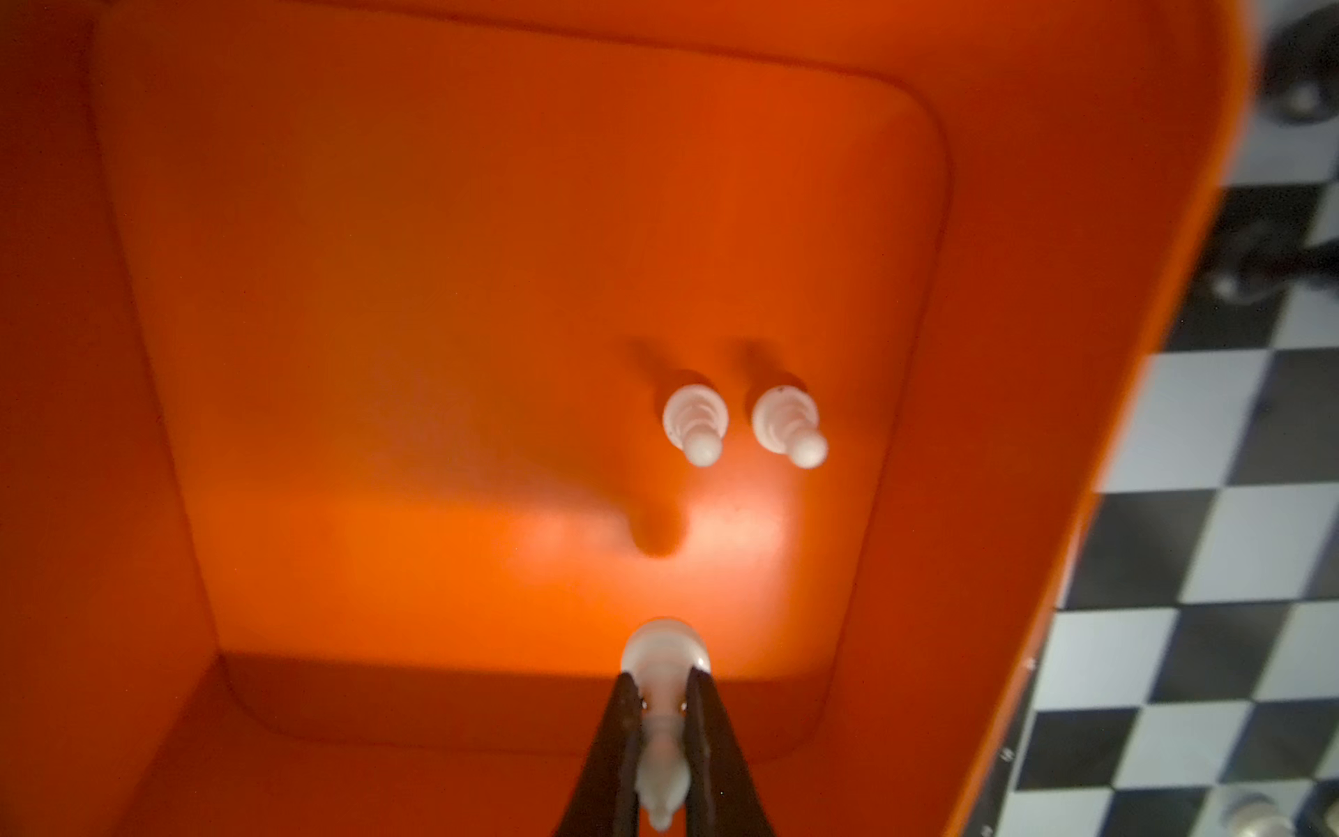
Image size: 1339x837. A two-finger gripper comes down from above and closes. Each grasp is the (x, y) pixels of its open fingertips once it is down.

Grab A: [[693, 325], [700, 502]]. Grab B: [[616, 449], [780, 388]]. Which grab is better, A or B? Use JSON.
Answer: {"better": "A", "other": "blocked"}

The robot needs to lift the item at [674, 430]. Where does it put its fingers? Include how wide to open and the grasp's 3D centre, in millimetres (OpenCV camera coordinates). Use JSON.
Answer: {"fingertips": [[688, 345], [700, 485]], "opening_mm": 33, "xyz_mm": [7, -1, 113]}

